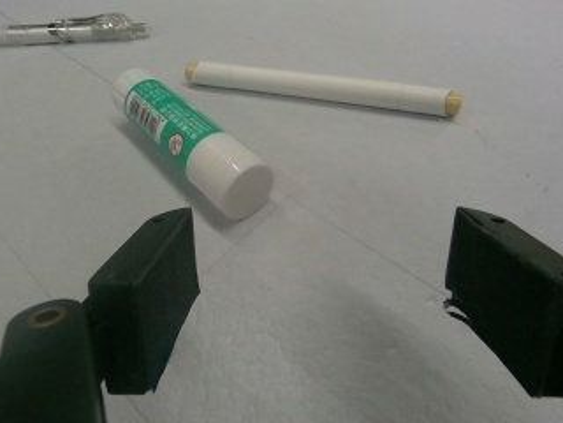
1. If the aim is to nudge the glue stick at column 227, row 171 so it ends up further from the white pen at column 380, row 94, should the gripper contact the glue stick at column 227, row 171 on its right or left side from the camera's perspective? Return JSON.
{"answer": "right"}
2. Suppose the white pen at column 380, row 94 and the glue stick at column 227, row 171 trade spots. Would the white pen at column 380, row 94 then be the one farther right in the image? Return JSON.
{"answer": "no"}
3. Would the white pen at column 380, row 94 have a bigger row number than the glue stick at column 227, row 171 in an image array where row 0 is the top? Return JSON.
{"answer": "no"}
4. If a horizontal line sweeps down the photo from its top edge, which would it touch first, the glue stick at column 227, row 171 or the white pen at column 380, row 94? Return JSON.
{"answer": "the white pen"}
